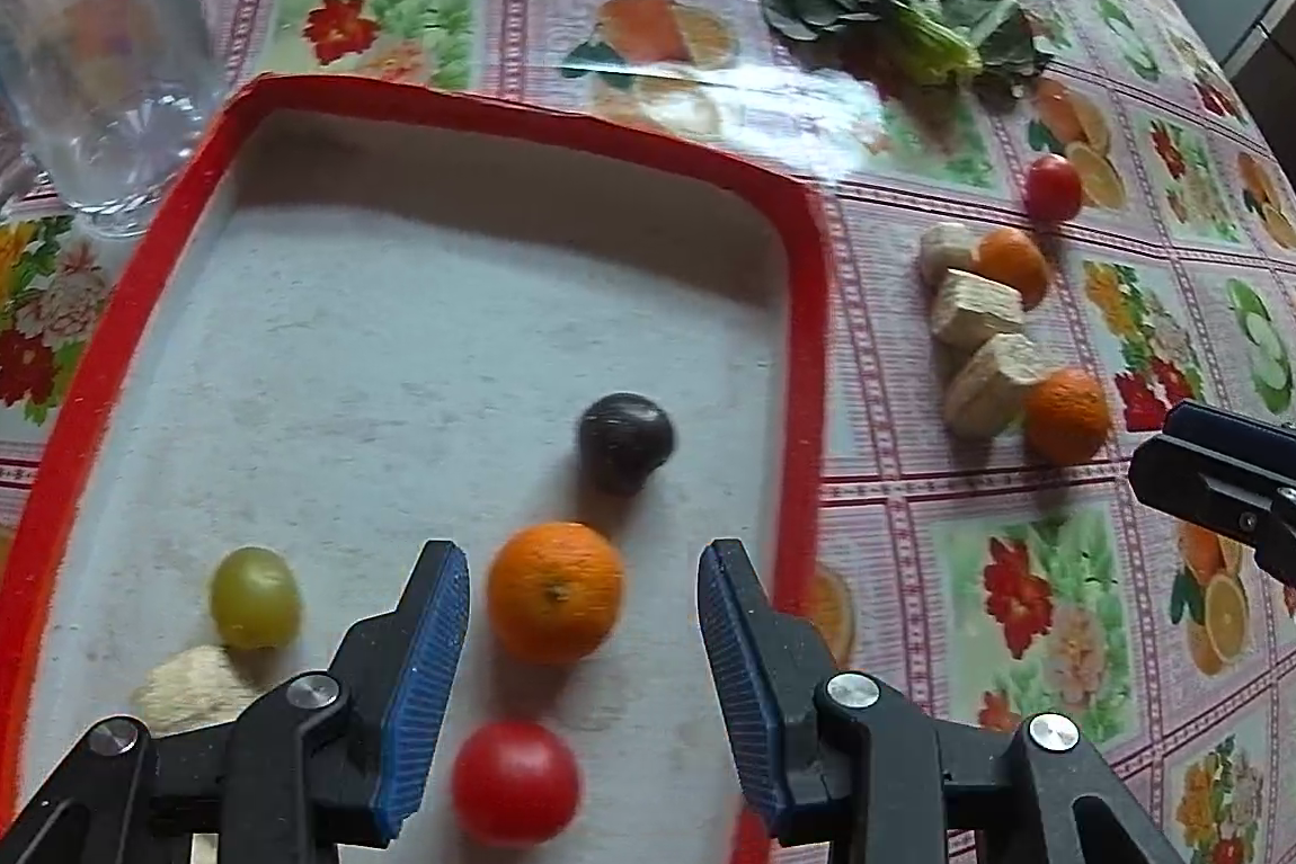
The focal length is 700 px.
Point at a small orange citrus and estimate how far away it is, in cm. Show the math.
Location: (556, 578)
Opposite edges: (487, 592), (621, 592)
Size in the image = 621 - 487 = 134 px
True size ≈ 3.2 cm
Distance = focal length * true size / size in the image = 700 * 3.2 / 134 = 16.7 cm
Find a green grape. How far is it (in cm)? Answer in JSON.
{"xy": [255, 598], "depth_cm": 15.2}
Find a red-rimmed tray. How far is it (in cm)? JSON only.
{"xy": [355, 339], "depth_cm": 20.6}
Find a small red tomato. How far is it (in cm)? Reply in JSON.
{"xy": [517, 786], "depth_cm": 13.7}
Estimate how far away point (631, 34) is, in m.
0.28
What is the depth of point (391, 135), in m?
0.23
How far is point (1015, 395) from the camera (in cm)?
19.9
